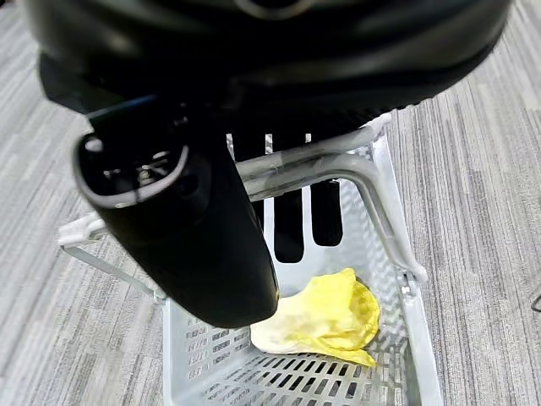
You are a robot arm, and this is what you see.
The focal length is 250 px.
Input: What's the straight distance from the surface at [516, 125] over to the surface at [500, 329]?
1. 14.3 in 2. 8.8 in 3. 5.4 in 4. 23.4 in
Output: 4.
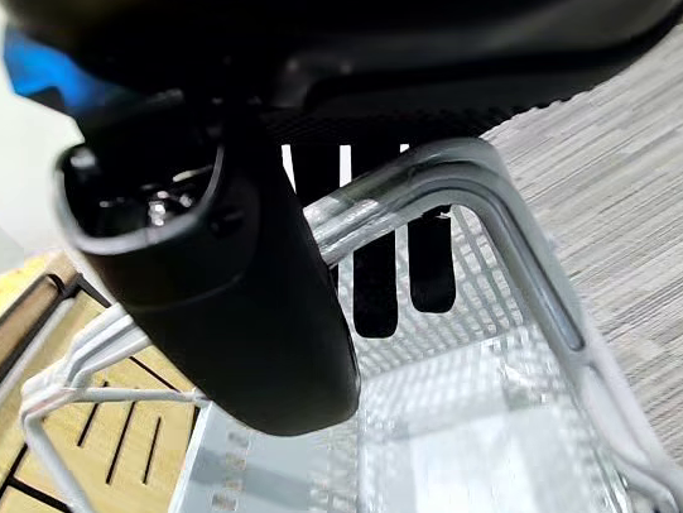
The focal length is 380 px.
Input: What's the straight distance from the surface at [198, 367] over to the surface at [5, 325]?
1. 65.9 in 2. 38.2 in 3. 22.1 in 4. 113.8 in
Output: 2.
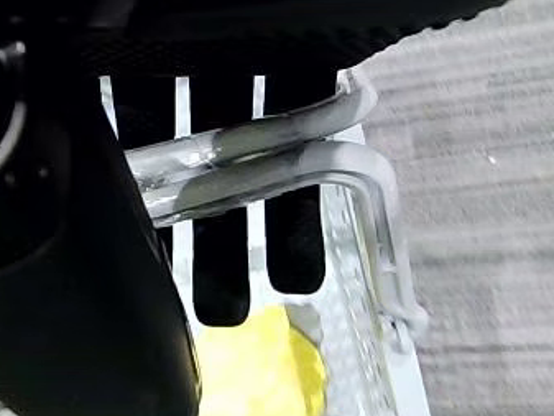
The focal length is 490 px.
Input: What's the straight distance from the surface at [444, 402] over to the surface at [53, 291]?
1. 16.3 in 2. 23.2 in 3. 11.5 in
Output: 2.
